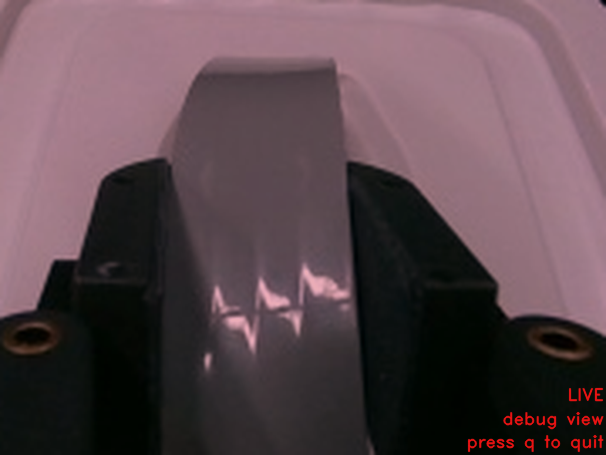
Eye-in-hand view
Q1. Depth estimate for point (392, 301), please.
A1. 8 cm.

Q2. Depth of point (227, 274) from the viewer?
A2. 9 cm.

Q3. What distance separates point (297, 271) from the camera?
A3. 9 cm.

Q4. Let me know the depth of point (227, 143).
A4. 9 cm.

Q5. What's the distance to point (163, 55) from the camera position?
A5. 17 cm.

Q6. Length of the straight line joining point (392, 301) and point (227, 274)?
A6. 2 cm.

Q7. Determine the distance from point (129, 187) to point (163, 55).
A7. 9 cm.

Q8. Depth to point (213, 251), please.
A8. 9 cm.

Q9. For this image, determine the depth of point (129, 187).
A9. 9 cm.

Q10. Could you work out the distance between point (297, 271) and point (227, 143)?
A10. 2 cm.

